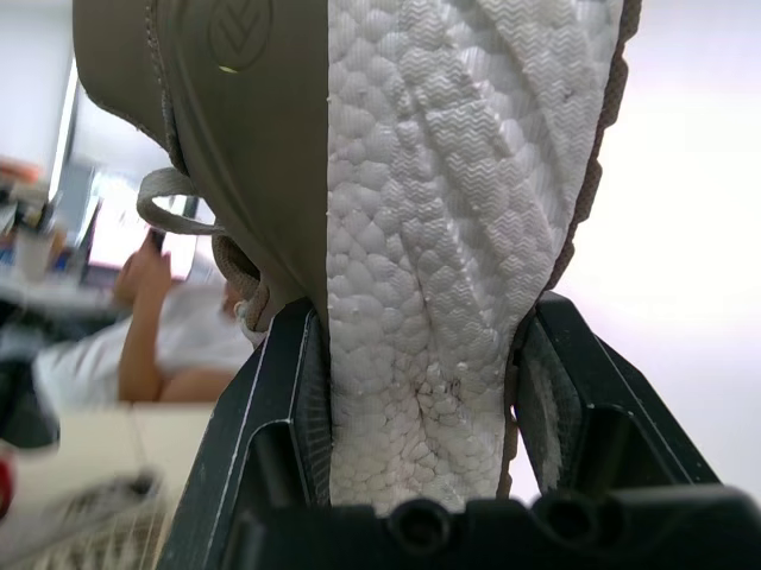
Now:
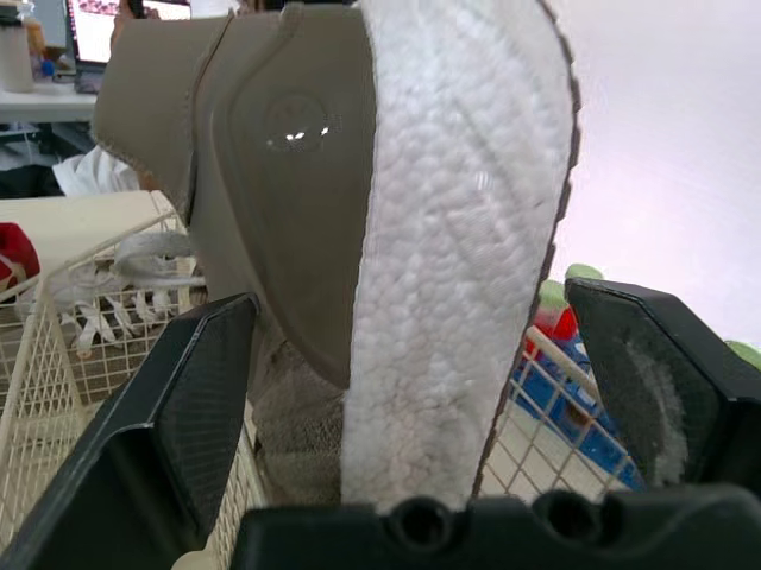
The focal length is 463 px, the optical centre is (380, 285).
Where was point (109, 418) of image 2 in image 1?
on the gripper
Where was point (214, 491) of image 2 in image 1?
on the gripper
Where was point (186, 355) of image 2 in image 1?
on the gripper
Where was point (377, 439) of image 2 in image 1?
moved
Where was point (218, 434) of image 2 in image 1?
on the gripper
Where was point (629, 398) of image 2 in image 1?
on the gripper
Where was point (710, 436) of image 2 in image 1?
on the gripper
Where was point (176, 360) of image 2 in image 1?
on the gripper
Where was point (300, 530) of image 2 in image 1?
on the gripper
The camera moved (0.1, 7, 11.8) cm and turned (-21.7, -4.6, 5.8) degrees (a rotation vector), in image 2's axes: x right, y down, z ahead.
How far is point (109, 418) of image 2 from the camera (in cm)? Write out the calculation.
Same point in image 1: it moves with the camera, so can't triangulate
Estimated depth ≈ 6.1 cm
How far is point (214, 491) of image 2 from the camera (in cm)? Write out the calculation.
Same point in image 1: it moves with the camera, so can't triangulate
Estimated depth ≈ 7.3 cm
